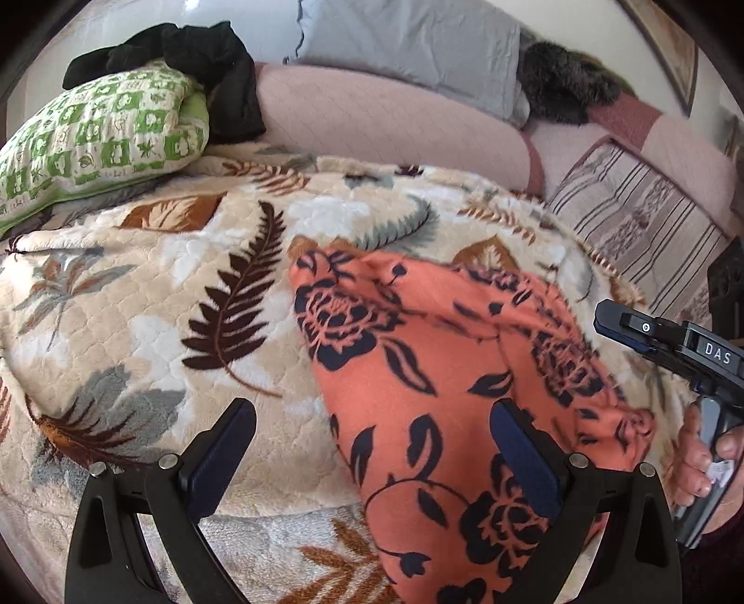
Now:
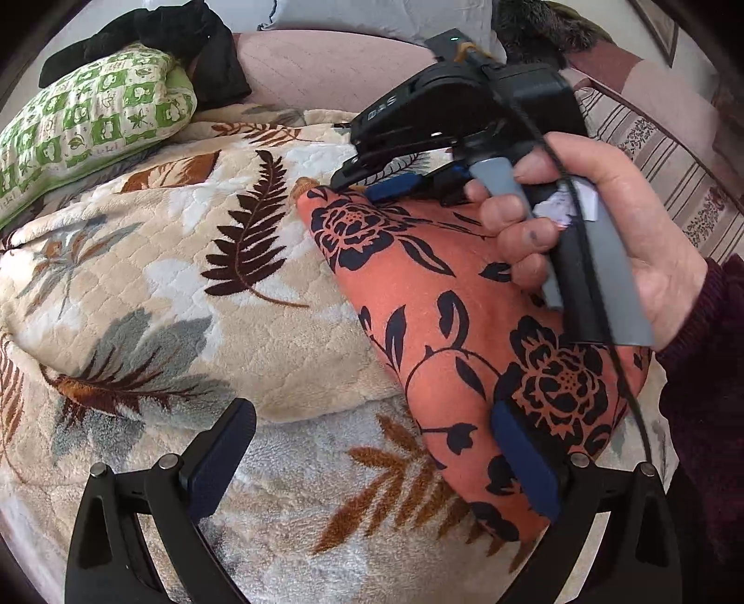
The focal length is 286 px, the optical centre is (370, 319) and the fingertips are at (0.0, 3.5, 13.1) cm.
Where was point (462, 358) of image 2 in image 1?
[426, 489]
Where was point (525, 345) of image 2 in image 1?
[504, 471]
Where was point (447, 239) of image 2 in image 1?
[436, 345]
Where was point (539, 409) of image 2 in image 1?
[503, 541]
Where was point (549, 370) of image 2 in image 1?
[522, 499]
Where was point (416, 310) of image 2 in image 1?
[386, 433]
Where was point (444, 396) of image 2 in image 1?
[402, 524]
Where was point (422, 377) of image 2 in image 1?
[382, 503]
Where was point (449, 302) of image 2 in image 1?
[423, 428]
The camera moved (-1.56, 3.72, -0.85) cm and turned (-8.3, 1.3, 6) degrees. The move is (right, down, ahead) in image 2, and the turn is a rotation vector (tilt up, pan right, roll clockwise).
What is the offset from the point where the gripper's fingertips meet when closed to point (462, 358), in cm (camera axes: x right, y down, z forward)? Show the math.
In image 1: (426, 489)
Lens distortion: too large to triangulate
Depth ~ 11.8 cm
Right of the camera = (x - centre x) * depth / focal length = (462 - 370) * 11.8 / 286 = 3.8 cm
Down from the camera = (y - centre y) * depth / focal length = (358 - 319) * 11.8 / 286 = 1.6 cm
From the fingertips = (right, down, depth) - fingertips = (3.8, 1.6, 11.8) - (0.0, 3.5, 13.1) = (3.8, -1.9, -1.3) cm
Would the fingertips close on that exact spot? no
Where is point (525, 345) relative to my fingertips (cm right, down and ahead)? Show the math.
In image 1: (504, 471)
Lens distortion: too large to triangulate
Depth ~ 12.7 cm
Right of the camera ~ 7.7 cm
Down from the camera ~ 1.3 cm
From the fingertips = (right, down, depth) - fingertips = (7.7, 1.3, 12.7) - (0.0, 3.5, 13.1) = (7.7, -2.2, -0.4) cm
Would the fingertips close on that exact spot? no
